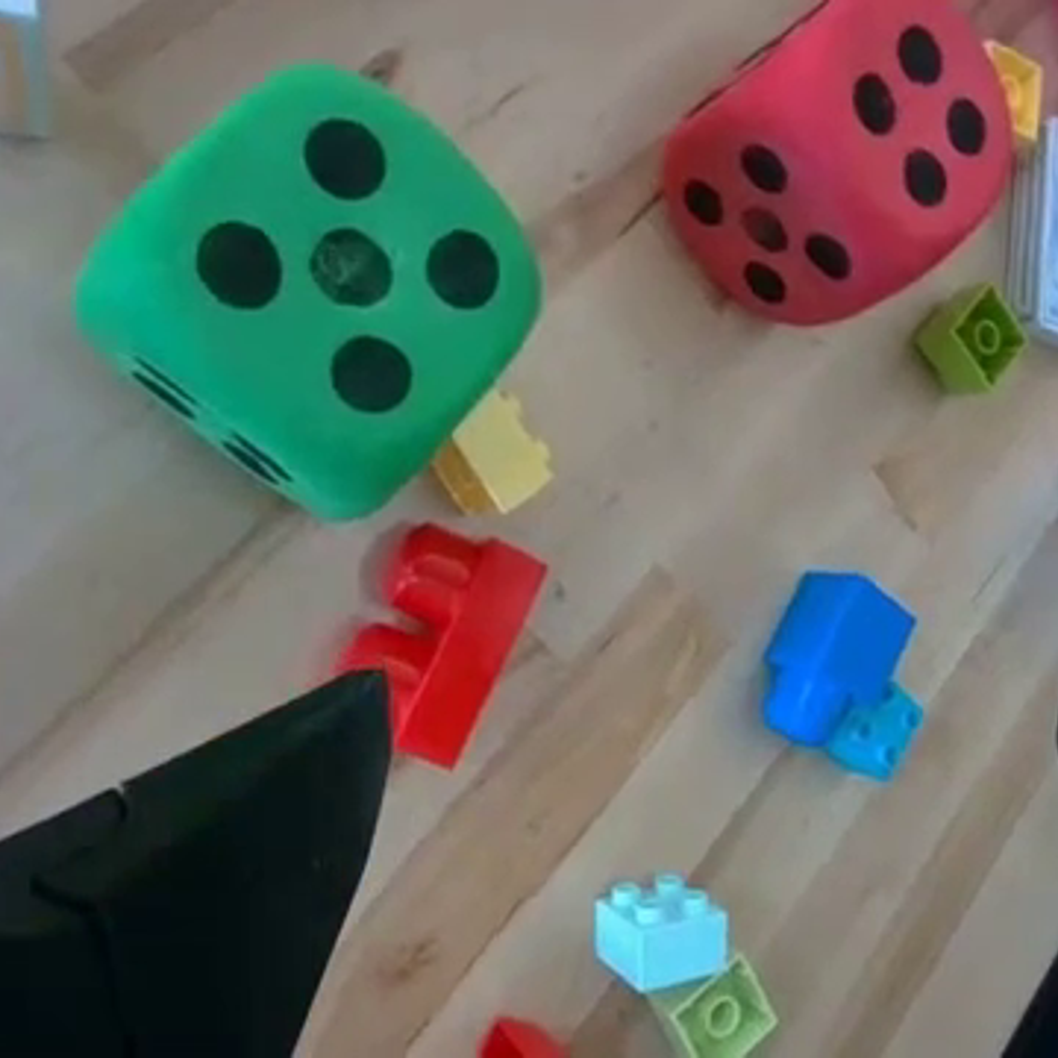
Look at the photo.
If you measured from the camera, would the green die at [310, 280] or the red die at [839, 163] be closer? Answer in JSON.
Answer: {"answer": "green die"}
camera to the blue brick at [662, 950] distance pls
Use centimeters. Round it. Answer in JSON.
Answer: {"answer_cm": 29}
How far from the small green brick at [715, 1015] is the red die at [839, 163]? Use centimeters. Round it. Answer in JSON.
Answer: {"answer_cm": 27}
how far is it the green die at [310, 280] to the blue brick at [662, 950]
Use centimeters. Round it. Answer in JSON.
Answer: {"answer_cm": 22}
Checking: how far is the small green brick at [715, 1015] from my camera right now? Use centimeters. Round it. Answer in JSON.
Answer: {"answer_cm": 32}
